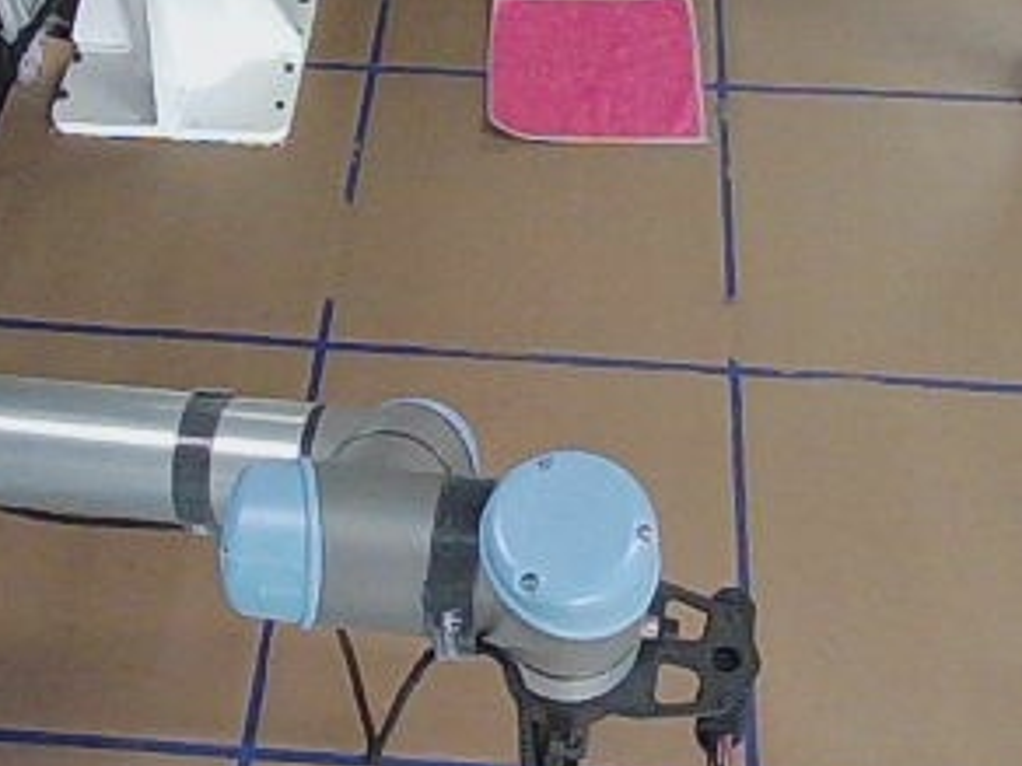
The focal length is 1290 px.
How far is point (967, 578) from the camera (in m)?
1.111
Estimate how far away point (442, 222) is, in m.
1.342
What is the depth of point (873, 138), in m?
1.413
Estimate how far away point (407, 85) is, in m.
1.459
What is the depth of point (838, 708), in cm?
104.0
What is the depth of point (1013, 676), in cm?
105.9
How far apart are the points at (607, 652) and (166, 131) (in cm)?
99.1
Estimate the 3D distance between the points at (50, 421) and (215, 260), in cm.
62.1
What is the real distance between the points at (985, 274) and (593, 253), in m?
0.395
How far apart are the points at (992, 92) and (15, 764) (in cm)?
121.1
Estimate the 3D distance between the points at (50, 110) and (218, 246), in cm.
28.5
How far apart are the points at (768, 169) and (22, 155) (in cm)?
80.3
